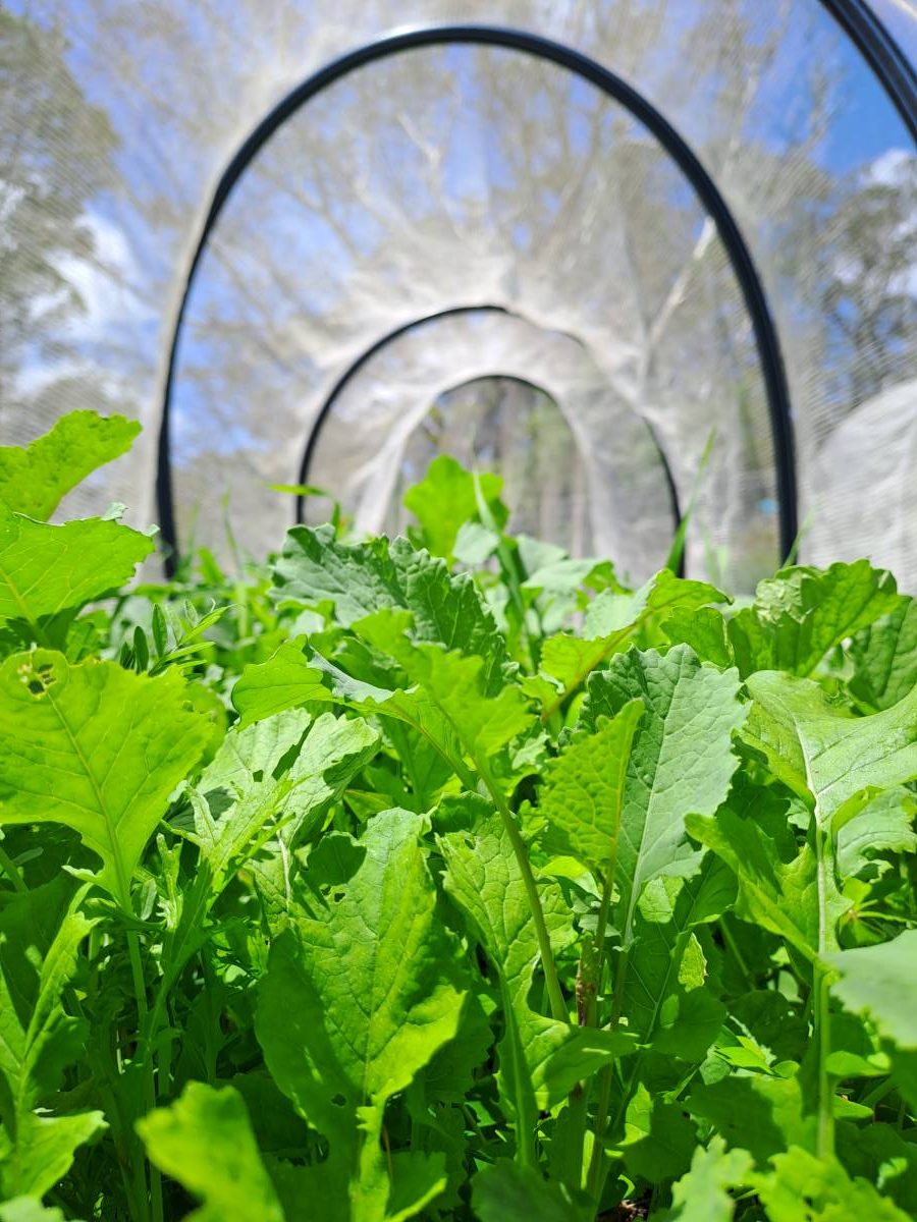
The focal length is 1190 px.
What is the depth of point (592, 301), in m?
2.421
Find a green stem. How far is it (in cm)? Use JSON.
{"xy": [821, 997], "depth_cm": 41.9}
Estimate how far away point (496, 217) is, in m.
2.438
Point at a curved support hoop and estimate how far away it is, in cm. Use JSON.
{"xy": [616, 94], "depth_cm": 188.5}
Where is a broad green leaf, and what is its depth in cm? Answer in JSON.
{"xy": [515, 964], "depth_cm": 43.1}
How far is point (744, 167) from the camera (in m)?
1.876
